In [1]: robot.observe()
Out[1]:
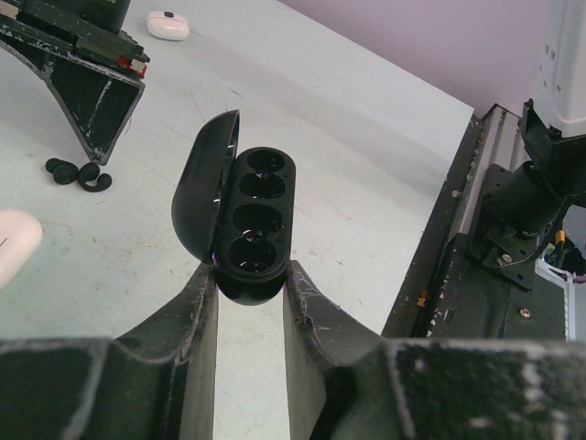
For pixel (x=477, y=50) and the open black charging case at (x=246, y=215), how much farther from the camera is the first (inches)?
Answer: 20.8
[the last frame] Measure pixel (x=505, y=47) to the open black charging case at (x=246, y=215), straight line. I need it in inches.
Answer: 26.6
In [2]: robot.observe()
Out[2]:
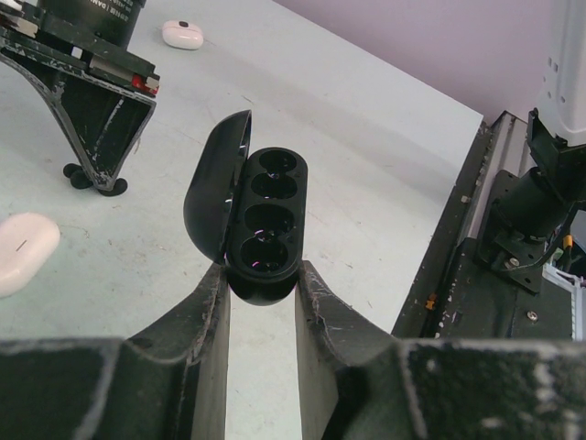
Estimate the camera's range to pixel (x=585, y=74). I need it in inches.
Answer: 12.3
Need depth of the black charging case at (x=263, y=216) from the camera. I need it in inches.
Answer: 5.3
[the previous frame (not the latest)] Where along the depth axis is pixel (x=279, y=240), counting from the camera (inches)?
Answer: 5.0
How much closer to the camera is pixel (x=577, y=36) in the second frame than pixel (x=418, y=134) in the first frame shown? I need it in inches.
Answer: 9.9
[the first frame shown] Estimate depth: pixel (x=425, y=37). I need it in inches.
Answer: 26.9
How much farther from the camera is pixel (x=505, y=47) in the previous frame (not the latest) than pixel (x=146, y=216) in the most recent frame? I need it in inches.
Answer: 12.6
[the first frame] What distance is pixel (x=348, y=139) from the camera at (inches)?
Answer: 19.1
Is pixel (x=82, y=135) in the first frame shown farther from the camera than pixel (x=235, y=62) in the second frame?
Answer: No.
